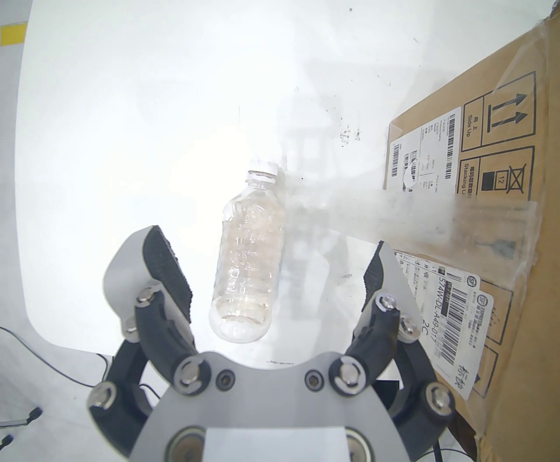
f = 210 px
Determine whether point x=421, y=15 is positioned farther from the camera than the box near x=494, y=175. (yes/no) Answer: yes
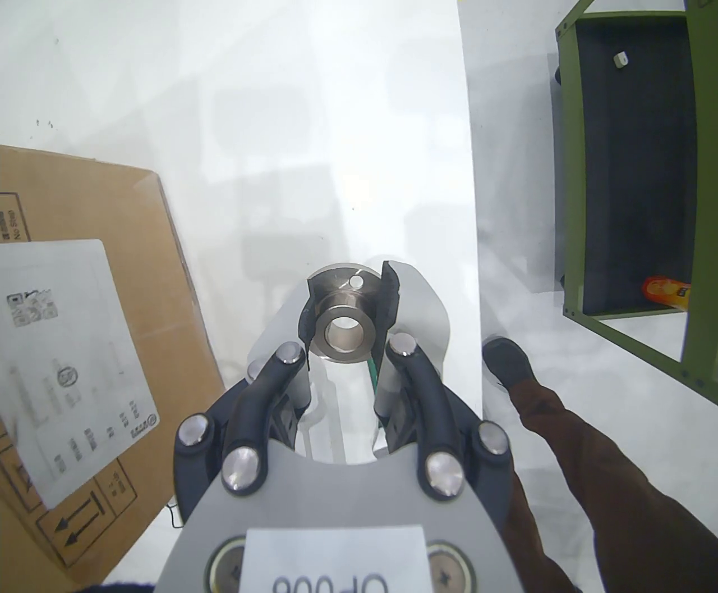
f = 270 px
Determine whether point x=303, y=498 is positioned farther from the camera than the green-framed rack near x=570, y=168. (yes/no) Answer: no
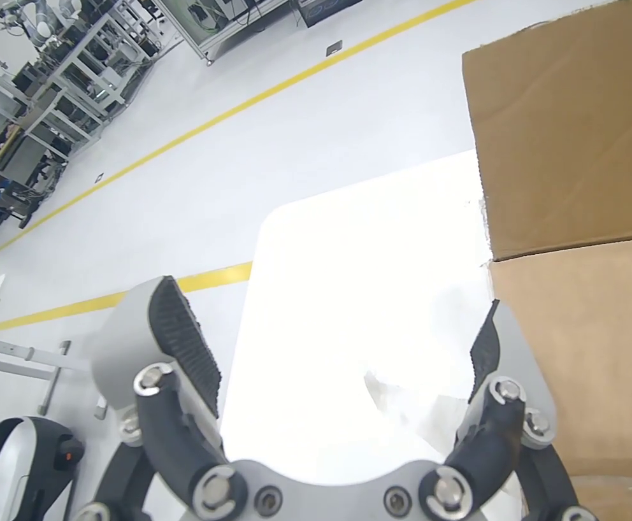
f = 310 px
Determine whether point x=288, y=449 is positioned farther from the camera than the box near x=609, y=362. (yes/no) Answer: yes
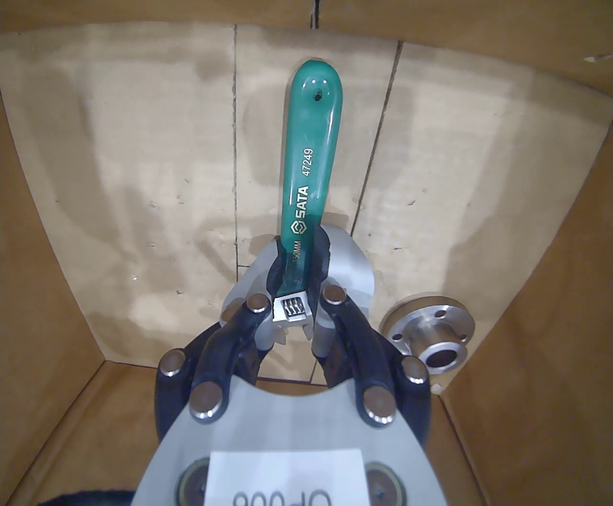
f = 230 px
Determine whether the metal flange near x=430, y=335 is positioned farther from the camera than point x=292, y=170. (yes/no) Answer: yes
